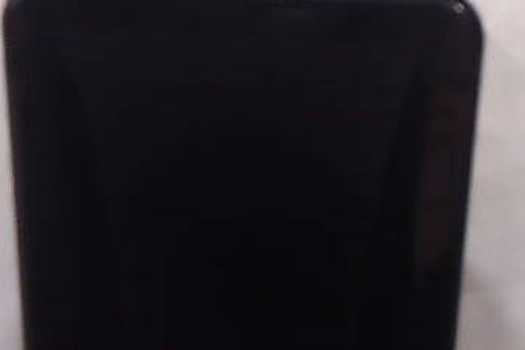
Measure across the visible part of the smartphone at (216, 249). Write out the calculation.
Real span: about 5.2 cm
Edge pixels: (19, 247), (461, 252)
Span in the image = sqrt((461 - 19)^2 + (252 - 247)^2) = 442 px
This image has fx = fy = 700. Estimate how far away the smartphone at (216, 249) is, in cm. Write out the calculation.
Depth = focal length * real span / span in the image = 700 * 5.2 / 442 = 8.2 cm
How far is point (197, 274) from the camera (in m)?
0.083
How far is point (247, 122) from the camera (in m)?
0.080
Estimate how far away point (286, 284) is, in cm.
8.4
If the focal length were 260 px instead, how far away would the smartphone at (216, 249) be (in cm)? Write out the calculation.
Depth = focal length * real span / span in the image = 260 * 5.2 / 442 = 3.1 cm
